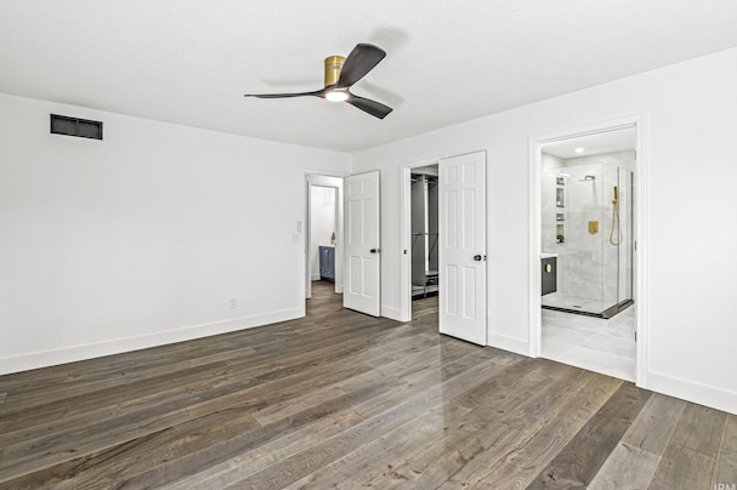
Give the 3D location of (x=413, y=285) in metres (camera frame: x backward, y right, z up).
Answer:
(-6.87, 0.84, -0.76)

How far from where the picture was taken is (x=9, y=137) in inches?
128

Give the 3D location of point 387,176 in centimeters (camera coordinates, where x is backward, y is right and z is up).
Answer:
(-524, 28, 99)

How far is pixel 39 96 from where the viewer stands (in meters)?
3.28

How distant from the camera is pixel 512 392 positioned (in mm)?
2904

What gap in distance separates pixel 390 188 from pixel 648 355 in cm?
342

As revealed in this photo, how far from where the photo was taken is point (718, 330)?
8.65ft

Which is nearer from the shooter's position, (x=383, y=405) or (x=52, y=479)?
(x=52, y=479)

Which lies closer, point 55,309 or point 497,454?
point 497,454

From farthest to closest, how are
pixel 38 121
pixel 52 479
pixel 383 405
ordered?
pixel 38 121 → pixel 383 405 → pixel 52 479

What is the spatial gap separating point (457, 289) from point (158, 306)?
3.44 metres

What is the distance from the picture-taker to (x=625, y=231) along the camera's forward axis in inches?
226

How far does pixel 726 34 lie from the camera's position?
2.35 m

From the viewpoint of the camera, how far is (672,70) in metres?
2.77

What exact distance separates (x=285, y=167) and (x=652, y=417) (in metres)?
4.63

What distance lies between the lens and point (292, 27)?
7.10ft

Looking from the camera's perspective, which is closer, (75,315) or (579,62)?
(579,62)

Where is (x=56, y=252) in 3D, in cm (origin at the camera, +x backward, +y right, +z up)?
(-350, -304, -8)

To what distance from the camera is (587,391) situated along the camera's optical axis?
115 inches

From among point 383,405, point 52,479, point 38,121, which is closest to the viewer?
point 52,479

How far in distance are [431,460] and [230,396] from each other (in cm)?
166

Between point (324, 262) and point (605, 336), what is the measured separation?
19.5ft

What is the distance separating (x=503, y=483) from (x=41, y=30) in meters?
3.72
